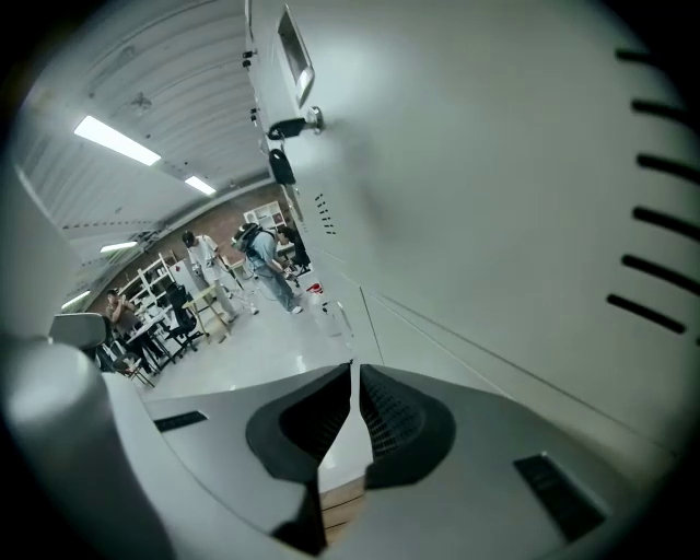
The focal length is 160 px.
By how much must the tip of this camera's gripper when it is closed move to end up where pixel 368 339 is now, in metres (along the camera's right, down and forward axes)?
(0.045, 0.076, 0.242)

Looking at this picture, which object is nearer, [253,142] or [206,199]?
[253,142]

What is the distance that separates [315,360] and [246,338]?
1386 millimetres

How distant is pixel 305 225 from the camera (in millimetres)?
469

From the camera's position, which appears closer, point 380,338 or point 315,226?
point 380,338

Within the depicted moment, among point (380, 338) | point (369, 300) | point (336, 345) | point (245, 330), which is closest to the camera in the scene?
point (369, 300)

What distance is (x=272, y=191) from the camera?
4.372 meters

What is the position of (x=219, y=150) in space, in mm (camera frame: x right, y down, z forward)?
(-2470, -2454, 2112)

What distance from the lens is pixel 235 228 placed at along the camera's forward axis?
4.305m

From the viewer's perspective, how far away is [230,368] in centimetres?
166.8

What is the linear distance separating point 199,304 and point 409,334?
164.91 inches

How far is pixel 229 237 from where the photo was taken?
14.213 feet

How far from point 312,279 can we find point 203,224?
4.271m

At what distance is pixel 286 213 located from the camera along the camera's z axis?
4.796 m

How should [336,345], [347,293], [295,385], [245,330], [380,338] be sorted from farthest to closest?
[245,330] > [336,345] > [347,293] > [380,338] > [295,385]

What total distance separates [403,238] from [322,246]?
0.294m

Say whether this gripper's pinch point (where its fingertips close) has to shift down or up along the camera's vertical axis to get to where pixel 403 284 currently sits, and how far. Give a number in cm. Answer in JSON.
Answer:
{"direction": "up", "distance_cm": 5.0}

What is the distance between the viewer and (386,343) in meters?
0.234

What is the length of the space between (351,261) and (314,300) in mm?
1423

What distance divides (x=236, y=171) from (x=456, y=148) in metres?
5.192

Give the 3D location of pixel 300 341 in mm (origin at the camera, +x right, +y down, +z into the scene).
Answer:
(-584, 707, 1805)

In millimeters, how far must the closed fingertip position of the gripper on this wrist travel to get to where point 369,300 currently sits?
123

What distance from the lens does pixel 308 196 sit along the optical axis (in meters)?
0.279

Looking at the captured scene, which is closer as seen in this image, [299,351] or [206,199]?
[299,351]

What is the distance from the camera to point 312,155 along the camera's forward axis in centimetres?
16.9

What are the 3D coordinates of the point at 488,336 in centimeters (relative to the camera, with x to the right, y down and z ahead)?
(6.5, 2.6, 6.3)

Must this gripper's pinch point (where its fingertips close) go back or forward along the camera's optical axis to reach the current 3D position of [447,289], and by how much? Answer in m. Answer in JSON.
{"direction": "back", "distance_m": 0.030}
